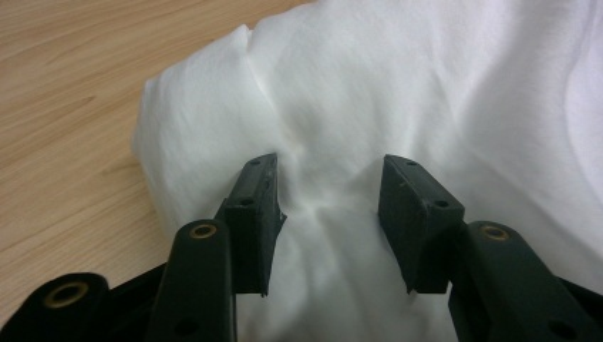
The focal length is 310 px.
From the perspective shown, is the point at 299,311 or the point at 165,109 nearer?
the point at 299,311

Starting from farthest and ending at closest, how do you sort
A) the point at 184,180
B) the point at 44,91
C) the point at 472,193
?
the point at 44,91 → the point at 472,193 → the point at 184,180

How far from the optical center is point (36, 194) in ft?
0.550

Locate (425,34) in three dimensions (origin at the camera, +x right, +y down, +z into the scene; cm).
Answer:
(6.4, -7.0, 15.7)

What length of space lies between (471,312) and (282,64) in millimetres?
114

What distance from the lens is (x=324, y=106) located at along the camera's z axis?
13.0cm

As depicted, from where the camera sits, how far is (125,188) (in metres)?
0.176

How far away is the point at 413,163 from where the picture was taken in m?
0.100

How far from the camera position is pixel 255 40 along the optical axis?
14.5cm

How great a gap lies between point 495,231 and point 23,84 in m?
0.276

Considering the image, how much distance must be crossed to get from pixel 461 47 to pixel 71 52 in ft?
0.862

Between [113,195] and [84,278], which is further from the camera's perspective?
[113,195]

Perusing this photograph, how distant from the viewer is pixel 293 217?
0.401 feet

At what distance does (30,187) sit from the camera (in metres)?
0.169

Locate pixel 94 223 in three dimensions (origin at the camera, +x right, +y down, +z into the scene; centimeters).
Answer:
(-11.1, 2.8, 16.4)

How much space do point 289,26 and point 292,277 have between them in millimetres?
114

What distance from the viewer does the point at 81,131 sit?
0.191 meters
